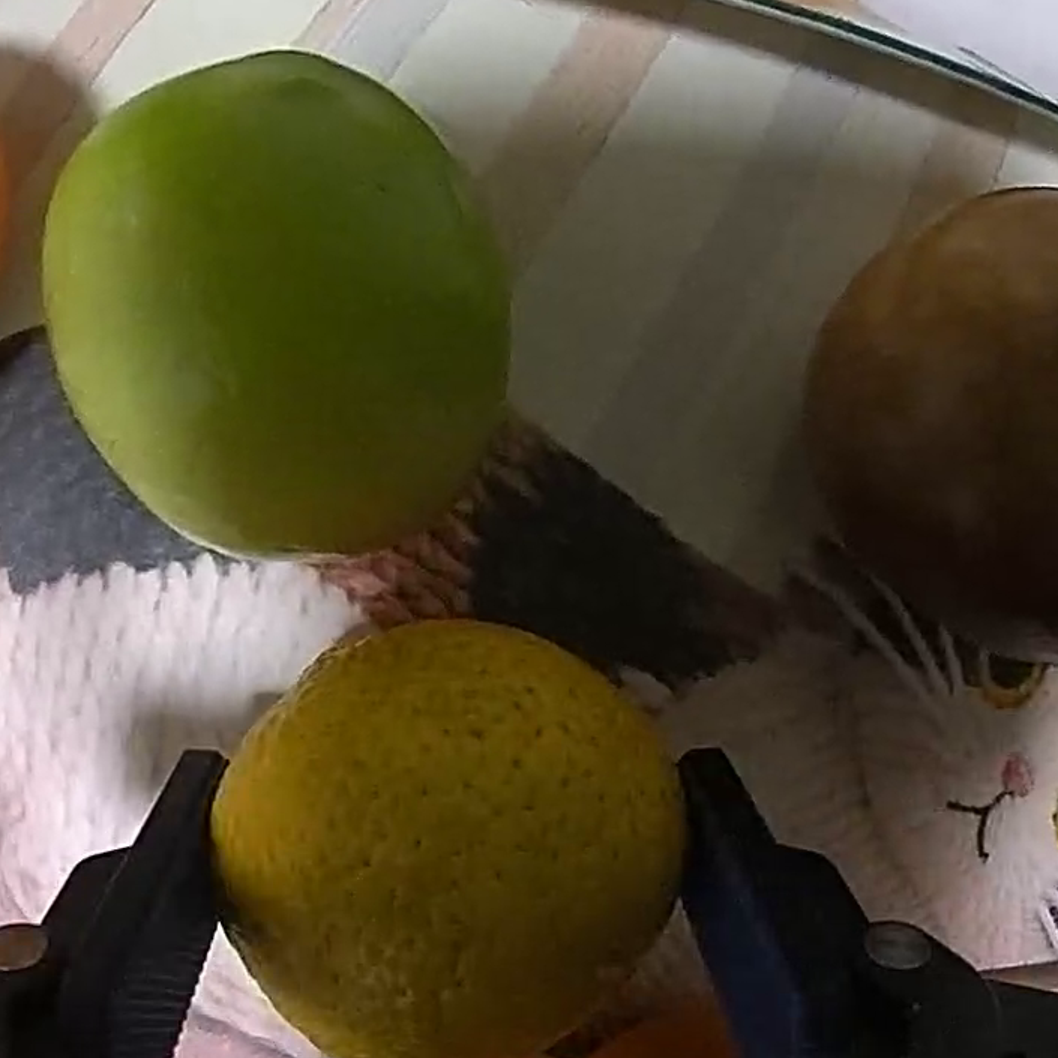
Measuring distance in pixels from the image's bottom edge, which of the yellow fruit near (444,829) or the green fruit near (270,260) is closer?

the yellow fruit

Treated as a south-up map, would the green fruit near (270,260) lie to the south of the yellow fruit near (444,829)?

yes

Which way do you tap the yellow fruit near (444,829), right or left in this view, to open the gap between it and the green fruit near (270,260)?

right

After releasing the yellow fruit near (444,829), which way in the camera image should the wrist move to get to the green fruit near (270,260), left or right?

left

